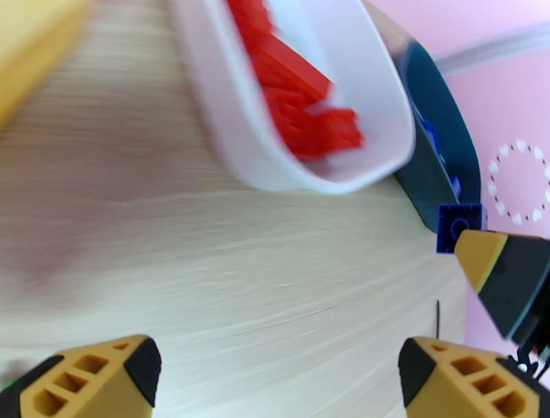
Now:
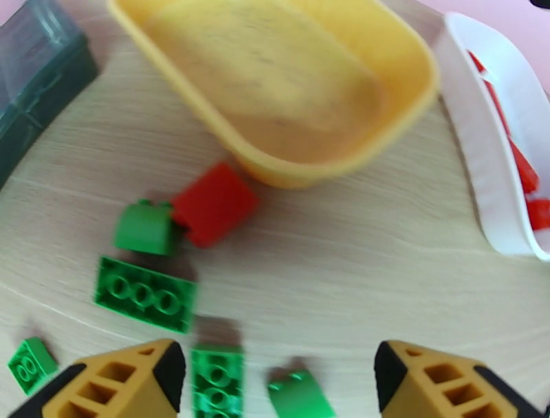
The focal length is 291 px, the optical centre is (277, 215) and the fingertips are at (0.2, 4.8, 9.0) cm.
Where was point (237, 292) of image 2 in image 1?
out of view
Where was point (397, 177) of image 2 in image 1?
[73, 115]
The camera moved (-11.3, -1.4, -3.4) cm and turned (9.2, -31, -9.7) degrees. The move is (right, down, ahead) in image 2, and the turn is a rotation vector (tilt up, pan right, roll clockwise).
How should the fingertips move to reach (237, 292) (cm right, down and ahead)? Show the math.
Same point in image 1: out of view, so can't triangulate
Depth by eye ~ 17.7 cm
Right of the camera = (x - centre x) * depth / focal length = (237 - 277) * 17.7 / 291 = -2.4 cm
Down from the camera = (y - centre y) * depth / focal length = (292 - 215) * 17.7 / 291 = 4.7 cm
Offset = (right, down, depth) - fingertips = (-2.4, 4.7, 17.7) - (0.2, 4.8, 9.0) = (-2.6, -0.1, 8.7) cm
Would the fingertips close on that exact spot? no
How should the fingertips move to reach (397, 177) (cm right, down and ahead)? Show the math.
Same point in image 1: (73, 115)
Lens distortion: too large to triangulate
Depth by eye ~ 20.6 cm
Right of the camera ~ 9.1 cm
Down from the camera ~ -2.9 cm
Offset = (right, down, depth) - fingertips = (9.1, -2.9, 20.6) - (0.2, 4.8, 9.0) = (8.9, -7.7, 11.6) cm
Would the fingertips close on that exact spot? no
